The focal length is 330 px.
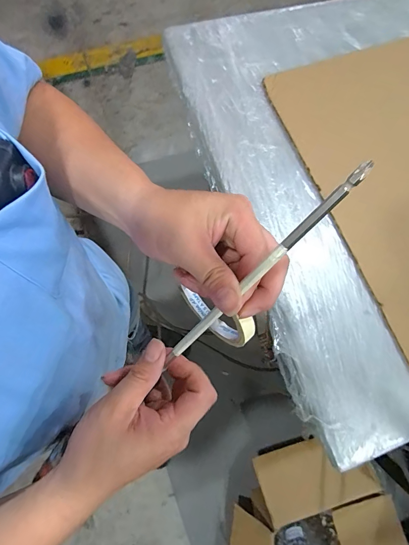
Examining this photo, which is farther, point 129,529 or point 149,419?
point 129,529

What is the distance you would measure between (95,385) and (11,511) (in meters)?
0.127

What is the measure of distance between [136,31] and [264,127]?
1.431 m

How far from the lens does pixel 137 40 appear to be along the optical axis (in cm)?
167.5

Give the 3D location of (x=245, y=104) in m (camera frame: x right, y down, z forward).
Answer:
(0.090, -0.369, 0.719)

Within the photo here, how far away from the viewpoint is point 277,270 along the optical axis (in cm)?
23.7

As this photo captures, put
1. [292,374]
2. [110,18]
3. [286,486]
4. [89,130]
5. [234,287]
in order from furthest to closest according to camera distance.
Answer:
[110,18] > [286,486] > [292,374] > [89,130] > [234,287]

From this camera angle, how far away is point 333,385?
0.596m

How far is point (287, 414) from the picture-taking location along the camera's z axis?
1.229 m

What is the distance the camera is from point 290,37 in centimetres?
78.7

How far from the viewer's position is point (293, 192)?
2.241 ft

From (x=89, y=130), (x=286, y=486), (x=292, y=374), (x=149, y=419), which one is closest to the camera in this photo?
(x=149, y=419)

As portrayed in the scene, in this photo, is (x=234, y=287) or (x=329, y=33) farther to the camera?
(x=329, y=33)

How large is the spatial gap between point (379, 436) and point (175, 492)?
89.9 centimetres

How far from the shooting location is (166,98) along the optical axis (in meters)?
1.519

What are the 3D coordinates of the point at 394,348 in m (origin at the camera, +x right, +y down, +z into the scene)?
(0.362, 0.146, 0.625)

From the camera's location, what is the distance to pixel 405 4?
860mm

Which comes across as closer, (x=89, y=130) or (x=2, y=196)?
(x=2, y=196)

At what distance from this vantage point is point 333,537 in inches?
45.58

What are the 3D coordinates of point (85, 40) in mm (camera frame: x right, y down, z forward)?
(-634, -1232, 1740)

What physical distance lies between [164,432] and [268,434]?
1.134m

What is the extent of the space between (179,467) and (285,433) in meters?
0.419

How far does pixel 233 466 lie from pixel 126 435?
3.801ft
